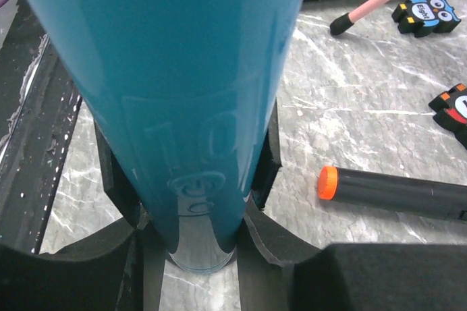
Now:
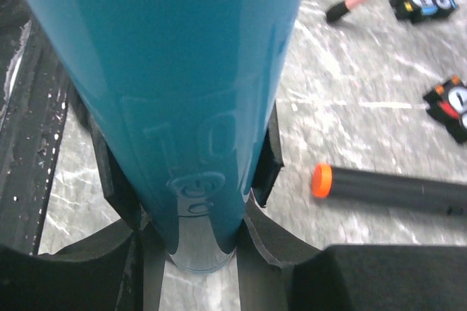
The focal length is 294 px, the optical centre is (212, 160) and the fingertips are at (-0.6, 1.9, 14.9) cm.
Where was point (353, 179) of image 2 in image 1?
[360, 180]
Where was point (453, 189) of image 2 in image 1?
[465, 193]
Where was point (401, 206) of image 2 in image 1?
[410, 210]
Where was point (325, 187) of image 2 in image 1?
[331, 188]
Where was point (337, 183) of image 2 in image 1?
[342, 185]
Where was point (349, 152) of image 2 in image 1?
[356, 156]
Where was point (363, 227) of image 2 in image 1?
[371, 231]
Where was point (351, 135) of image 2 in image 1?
[357, 140]
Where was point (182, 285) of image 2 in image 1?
[184, 285]
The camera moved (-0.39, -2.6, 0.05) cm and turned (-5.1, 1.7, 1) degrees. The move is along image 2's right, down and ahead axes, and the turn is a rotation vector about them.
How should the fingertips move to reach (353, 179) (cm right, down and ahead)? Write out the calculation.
Match in image 1: (360, 180)
Lens distortion: small
Corrected for the turn = (360, 180) rotated by (5.1, -1.7, -1) degrees = (349, 151)
Parallax in y = 151 − 179 = -28 px
Pixels from centre = 151 − 160 = -9 px
Depth = (focal length × move down − pixels from centre × move ahead) / parallax = (294 × (-2.6) − (-9) × 0.05) / (-28) = (-764.4 − (-0.45)) / (-28) = -763.95 / (-28) = 27.3 cm
Right of the camera = (x − centre x) × depth / focal length = (353 − 212) × 27.3 / 294 = 13.1 cm
Down from the camera = (y − centre y) × depth / focal length = (179 − 160) × 27.3 / 294 = 1.8 cm
From the fingertips = (right, down, depth) − fingertips = (13.1, 1.8, 27.3) − (-0.6, 1.9, 14.9) = (13.7, -0.1, 12.4) cm
Between the fingers? no
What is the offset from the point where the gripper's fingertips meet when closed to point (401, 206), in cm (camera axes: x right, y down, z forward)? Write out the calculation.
Match in image 1: (410, 210)
Lens distortion: small
Corrected for the turn = (410, 210) rotated by (5.1, -1.7, -1) degrees = (396, 179)
Parallax in y = 179 − 206 = -27 px
Pixels from centre = 179 − 160 = 19 px
Depth = (focal length × move down − pixels from centre × move ahead) / parallax = (294 × (-2.6) − 19 × 0.05) / (-27) = (-764.4 − 0.95) / (-27) = -765.35 / (-27) = 28.3 cm
Right of the camera ≈ 18.4 cm
Down from the camera ≈ 4.5 cm
From the fingertips = (right, down, depth) − fingertips = (18.4, 4.5, 28.3) − (-0.6, 1.9, 14.9) = (19.0, 2.6, 13.4) cm
Between the fingers? no
